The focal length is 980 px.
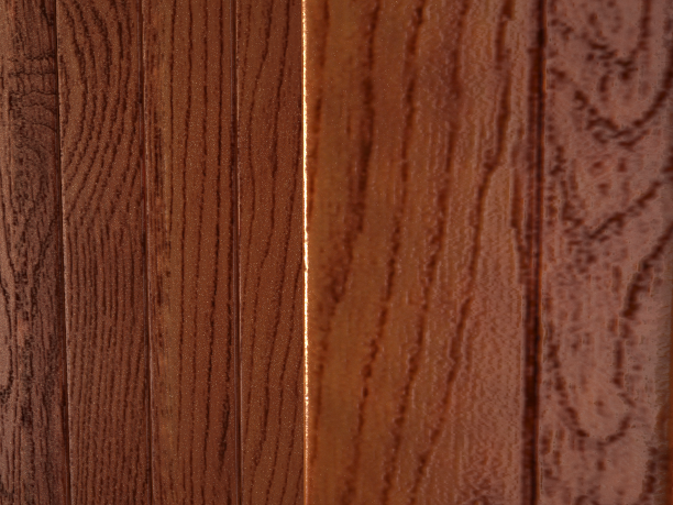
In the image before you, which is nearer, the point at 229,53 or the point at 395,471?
the point at 395,471

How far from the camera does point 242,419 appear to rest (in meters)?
1.10

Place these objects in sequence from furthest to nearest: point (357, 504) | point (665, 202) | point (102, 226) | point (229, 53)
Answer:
point (102, 226) > point (229, 53) > point (357, 504) > point (665, 202)

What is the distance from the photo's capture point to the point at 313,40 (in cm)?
41

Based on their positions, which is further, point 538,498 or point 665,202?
point 538,498

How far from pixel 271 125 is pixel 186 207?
0.46 feet

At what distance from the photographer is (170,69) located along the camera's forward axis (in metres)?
1.10

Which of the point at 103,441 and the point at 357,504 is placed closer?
the point at 357,504

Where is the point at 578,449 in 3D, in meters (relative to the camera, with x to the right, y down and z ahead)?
(0.09, 0.08, 0.38)

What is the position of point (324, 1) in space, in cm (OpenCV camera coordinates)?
(0, -10, 40)

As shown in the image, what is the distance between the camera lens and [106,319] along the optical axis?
1.15 m

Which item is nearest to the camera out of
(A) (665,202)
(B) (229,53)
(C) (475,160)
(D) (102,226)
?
(A) (665,202)

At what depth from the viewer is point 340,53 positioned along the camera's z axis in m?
0.40

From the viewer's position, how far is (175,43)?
1.09m

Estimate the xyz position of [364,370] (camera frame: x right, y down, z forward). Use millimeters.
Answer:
(12, 49, 410)

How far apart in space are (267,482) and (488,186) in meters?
0.78

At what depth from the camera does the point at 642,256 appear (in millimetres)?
368

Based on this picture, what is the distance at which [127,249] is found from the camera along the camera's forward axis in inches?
44.8

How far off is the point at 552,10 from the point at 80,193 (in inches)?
34.3

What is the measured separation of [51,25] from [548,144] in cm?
91

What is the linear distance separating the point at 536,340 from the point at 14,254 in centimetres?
94

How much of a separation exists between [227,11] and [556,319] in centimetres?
77

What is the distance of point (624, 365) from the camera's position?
0.37m
